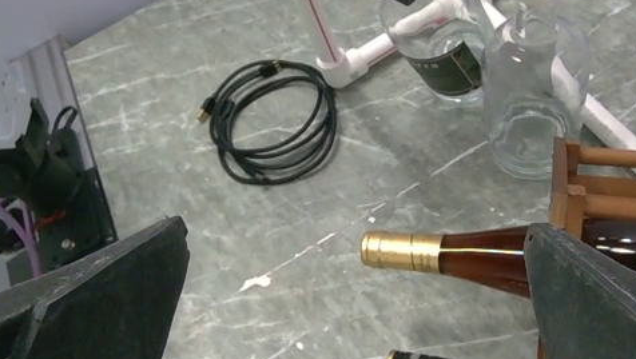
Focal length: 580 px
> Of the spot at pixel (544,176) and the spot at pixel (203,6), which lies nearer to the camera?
spot at pixel (544,176)
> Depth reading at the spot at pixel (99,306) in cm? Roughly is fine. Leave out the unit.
11
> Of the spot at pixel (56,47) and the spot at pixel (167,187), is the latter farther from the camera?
no
